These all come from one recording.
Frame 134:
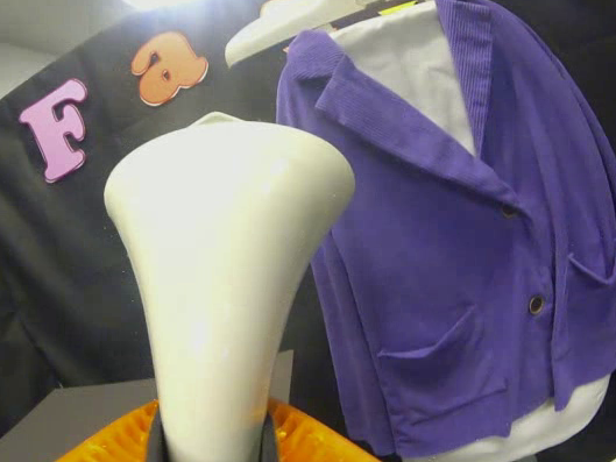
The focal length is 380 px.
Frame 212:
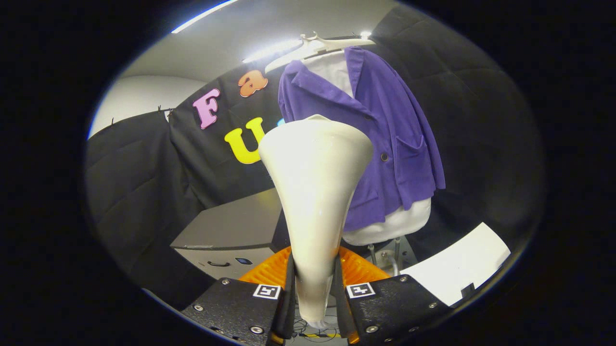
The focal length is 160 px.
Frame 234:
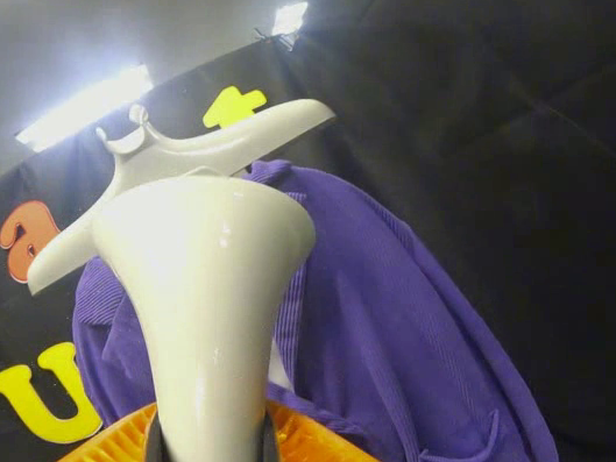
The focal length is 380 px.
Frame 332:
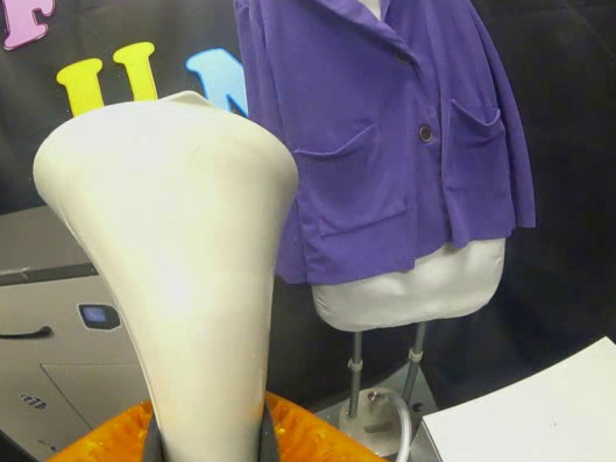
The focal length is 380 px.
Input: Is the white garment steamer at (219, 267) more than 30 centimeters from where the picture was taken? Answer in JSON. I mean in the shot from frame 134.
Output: {"value": false}
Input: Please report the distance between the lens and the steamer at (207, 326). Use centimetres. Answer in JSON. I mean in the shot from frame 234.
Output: {"value_cm": 10.2}
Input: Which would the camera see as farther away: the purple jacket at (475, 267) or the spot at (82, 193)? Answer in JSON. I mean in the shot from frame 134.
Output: {"value": "spot at (82, 193)"}
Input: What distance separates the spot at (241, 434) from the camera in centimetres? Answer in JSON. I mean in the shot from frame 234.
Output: {"value_cm": 9.8}
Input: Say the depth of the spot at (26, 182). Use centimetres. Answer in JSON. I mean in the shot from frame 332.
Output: {"value_cm": 63.1}
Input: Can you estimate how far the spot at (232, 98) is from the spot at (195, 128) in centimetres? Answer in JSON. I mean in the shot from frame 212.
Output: {"value_cm": 30.3}
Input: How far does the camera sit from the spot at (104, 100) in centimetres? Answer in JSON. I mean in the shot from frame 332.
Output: {"value_cm": 62.7}
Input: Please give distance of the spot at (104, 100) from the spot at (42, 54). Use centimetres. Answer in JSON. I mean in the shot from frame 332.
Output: {"value_cm": 18.9}
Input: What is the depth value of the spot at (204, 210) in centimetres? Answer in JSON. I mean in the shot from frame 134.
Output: {"value_cm": 11.0}
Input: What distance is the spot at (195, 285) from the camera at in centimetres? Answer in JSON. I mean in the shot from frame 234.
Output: {"value_cm": 10.4}
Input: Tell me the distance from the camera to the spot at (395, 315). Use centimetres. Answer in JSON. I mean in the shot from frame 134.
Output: {"value_cm": 41.1}
